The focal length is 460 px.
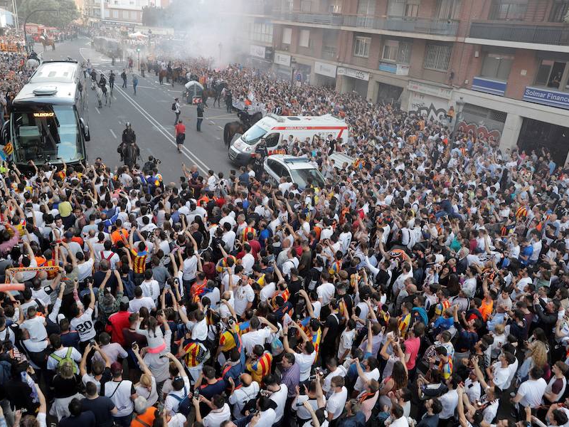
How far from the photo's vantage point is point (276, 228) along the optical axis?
963 cm

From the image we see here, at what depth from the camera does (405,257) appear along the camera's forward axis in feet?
28.0

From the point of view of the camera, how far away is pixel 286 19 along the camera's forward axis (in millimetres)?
42789

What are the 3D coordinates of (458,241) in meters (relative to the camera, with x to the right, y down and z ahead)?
(3.73, 0.60, 9.90)

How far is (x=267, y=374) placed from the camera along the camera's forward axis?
5.51 metres

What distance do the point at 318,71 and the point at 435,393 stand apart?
35894mm

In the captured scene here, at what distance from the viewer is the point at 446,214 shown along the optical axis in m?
11.5

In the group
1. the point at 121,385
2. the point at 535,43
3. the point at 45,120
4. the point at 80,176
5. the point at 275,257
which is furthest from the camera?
the point at 535,43

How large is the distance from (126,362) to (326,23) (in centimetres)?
3563

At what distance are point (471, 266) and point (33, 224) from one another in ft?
26.0

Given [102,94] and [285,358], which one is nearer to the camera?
[285,358]

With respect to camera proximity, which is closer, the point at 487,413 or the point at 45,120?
the point at 487,413

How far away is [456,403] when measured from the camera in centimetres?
538

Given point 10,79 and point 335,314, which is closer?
point 335,314

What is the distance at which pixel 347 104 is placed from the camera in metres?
27.8

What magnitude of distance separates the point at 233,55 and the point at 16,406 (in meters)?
52.0

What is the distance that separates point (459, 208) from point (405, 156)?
4834mm

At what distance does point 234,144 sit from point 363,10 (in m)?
21.5

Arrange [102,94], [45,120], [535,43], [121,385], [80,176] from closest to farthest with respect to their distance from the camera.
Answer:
1. [121,385]
2. [80,176]
3. [45,120]
4. [535,43]
5. [102,94]

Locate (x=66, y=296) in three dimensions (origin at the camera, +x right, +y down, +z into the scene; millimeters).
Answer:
(-3231, 1228, 6744)

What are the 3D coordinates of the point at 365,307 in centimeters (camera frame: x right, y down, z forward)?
(122, 142, 696)

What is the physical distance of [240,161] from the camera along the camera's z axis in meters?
17.9

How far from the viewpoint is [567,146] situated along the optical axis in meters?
20.6
